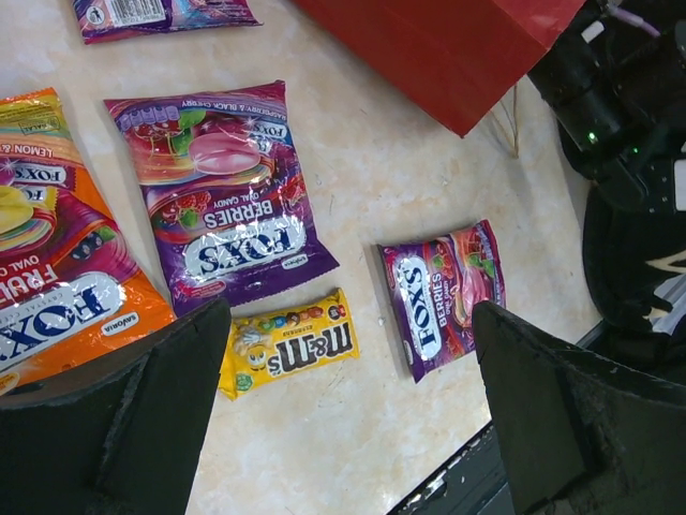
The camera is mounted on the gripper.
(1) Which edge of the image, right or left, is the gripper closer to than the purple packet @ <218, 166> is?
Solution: right
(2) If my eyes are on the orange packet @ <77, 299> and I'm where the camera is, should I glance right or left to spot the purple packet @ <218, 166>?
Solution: right
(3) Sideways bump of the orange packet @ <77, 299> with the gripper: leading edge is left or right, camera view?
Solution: left
